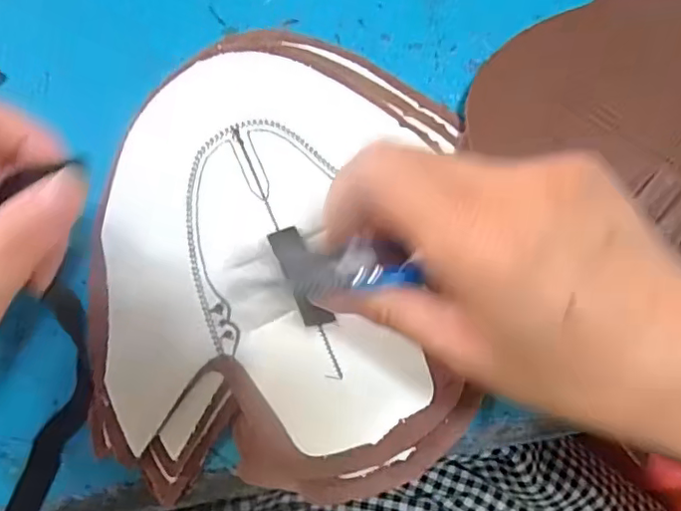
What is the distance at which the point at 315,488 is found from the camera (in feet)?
0.774

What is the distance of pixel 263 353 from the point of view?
23.1 centimetres

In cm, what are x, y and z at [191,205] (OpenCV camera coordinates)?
(-6.2, -2.1, 23.8)

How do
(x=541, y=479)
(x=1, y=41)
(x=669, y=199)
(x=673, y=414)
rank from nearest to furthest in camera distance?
(x=673, y=414) → (x=669, y=199) → (x=1, y=41) → (x=541, y=479)

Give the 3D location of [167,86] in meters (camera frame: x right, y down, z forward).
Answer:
(-0.073, -0.071, 0.243)

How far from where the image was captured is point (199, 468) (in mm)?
243

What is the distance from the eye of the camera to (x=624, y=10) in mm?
267

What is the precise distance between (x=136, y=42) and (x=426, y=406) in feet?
0.679

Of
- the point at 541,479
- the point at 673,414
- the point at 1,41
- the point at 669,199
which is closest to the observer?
the point at 673,414

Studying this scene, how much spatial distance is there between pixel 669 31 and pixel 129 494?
1.053 ft

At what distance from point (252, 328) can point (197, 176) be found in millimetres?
68

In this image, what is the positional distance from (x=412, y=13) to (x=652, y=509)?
38.1 cm

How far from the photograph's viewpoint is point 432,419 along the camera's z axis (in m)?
0.233

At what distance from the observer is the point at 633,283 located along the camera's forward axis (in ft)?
0.505

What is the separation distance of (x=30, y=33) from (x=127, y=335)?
144mm

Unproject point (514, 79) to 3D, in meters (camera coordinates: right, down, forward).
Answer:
(0.080, -0.081, 0.257)

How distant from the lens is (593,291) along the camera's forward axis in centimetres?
15.0

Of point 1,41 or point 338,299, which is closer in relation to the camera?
point 338,299

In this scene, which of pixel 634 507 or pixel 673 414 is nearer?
pixel 673 414

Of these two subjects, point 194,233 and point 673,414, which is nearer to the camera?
point 673,414

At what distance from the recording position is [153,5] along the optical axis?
0.870 feet

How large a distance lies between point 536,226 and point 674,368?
57 millimetres

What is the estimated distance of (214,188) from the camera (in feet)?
0.788
